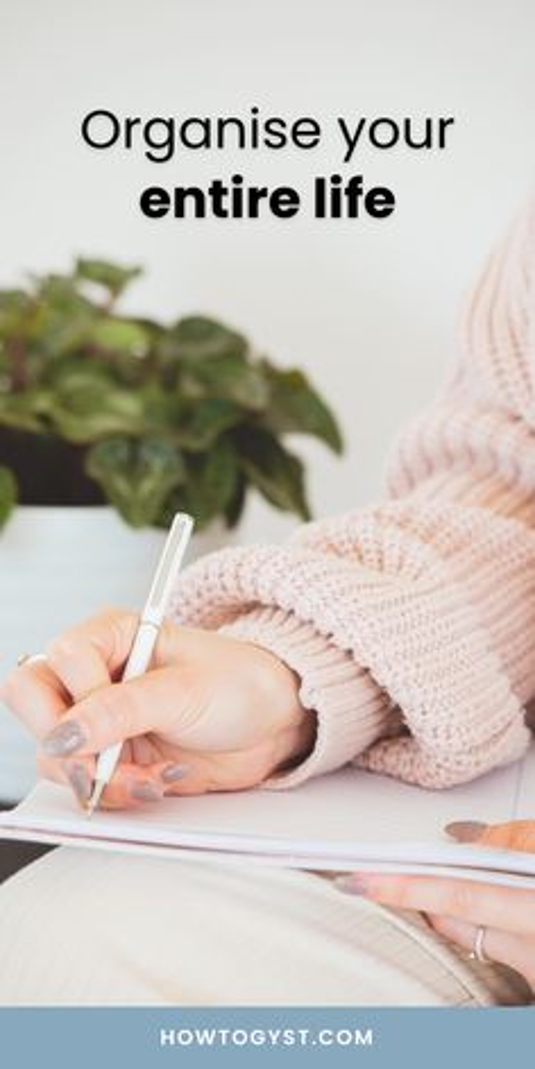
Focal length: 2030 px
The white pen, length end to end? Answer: about 4.7 inches
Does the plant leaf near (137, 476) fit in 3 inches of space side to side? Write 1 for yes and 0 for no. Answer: 1
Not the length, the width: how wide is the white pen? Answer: about 0.3 inches
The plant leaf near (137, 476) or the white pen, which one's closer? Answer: the white pen
